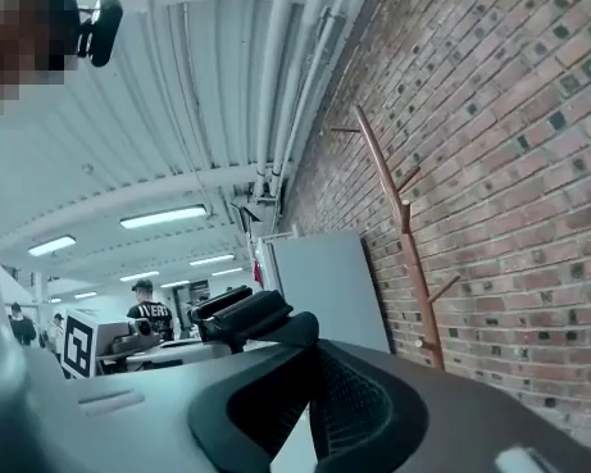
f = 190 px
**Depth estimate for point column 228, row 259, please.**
Approximately 4.03 m.

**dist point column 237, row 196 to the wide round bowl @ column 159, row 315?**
I can't see the wide round bowl here.

